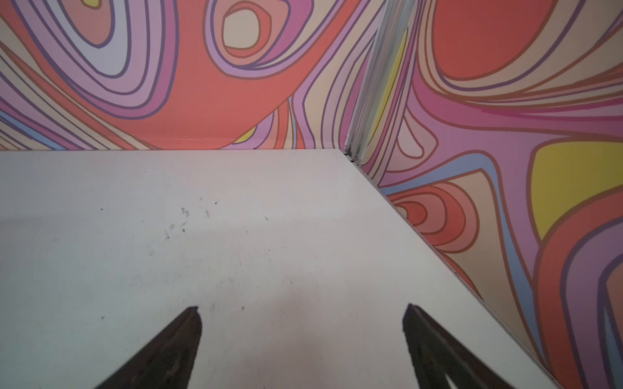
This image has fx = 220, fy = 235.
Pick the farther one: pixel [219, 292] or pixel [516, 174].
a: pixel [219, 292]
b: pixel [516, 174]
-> b
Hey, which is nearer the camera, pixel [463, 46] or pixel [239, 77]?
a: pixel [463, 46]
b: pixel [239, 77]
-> a
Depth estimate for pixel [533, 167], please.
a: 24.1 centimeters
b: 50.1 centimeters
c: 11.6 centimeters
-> a
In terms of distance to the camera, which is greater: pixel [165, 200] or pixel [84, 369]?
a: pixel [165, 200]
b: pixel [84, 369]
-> a
